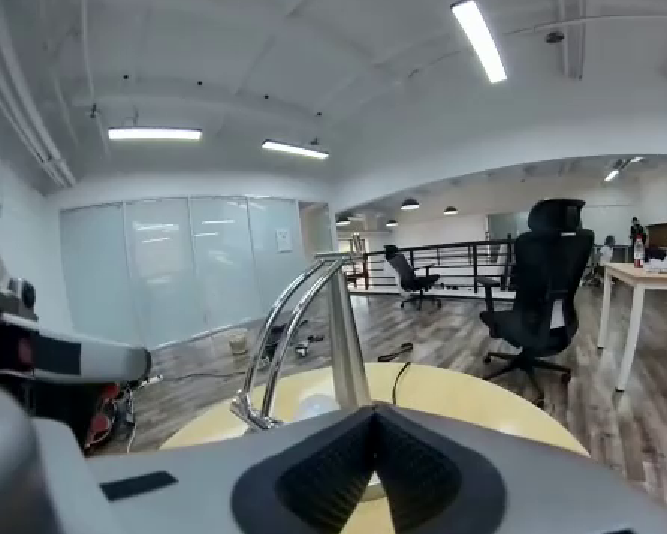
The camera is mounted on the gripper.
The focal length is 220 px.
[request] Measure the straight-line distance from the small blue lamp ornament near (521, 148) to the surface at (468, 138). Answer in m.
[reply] The camera can't see the small blue lamp ornament from here.
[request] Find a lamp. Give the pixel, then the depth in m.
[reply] (347, 337), 0.22 meters
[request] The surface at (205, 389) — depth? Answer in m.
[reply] About 1.73 meters from the camera.
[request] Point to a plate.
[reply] I don't see the plate anywhere in the frame.
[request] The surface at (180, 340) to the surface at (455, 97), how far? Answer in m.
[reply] They're about 5.96 meters apart.
